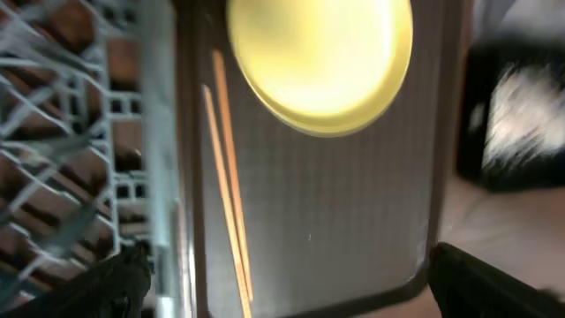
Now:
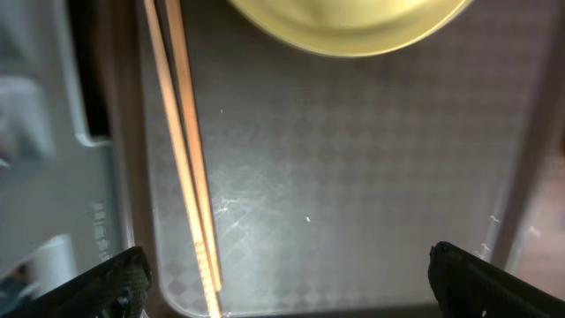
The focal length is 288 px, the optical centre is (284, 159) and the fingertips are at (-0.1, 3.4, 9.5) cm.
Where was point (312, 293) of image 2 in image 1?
[313, 295]
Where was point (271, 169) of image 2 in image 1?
[283, 205]
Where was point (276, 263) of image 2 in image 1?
[288, 274]
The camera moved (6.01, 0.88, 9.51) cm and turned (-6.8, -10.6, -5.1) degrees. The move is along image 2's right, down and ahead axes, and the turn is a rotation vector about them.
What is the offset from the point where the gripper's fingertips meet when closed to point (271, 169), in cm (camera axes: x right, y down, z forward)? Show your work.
Same point in image 1: (283, 205)
Lens distortion: small
Without the rotation = (283, 205) rotated by (6.8, 10.6, 5.1) degrees = (334, 173)
Shift in x = 334 - 271 = 63 px
Pixels from centre = 334 - 284 = 50 px
Depth = (focal length * move right - pixels from centre * move ahead) / shift = (288 * 6.01 - 50 * 9.51) / 63 = (1730.88 - 475.5) / 63 = 1255.38 / 63 = 19.9 cm
Right of the camera = (x - centre x) * depth / focal length = (271 - 284) * 19.9 / 288 = -0.9 cm
Down from the camera = (y - centre y) * depth / focal length = (169 - 159) * 19.9 / 288 = 0.7 cm
From the fingertips = (right, down, depth) - fingertips = (-0.9, 0.7, 19.9) - (-0.1, 3.4, 9.5) = (-0.8, -2.7, 10.4) cm
If I closed now, would that point be between the fingertips? no
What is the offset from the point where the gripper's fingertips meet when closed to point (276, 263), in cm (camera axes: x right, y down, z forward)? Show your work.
Same point in image 1: (288, 274)
Lens distortion: small
Without the rotation = (288, 274) rotated by (6.8, 10.6, 5.1) degrees = (332, 240)
Shift in x = 332 - 276 = 56 px
Pixels from centre = 332 - 284 = 48 px
Depth = (focal length * move right - pixels from centre * move ahead) / shift = (288 * 6.01 - 48 * 9.51) / 56 = (1730.88 - 456.48) / 56 = 1274.4 / 56 = 22.8 cm
Right of the camera = (x - centre x) * depth / focal length = (276 - 284) * 22.8 / 288 = -0.6 cm
Down from the camera = (y - centre y) * depth / focal length = (263 - 159) * 22.8 / 288 = 8.2 cm
From the fingertips = (right, down, depth) - fingertips = (-0.6, 8.2, 22.8) - (-0.1, 3.4, 9.5) = (-0.5, 4.8, 13.3) cm
If I closed now, would that point be between the fingertips? no
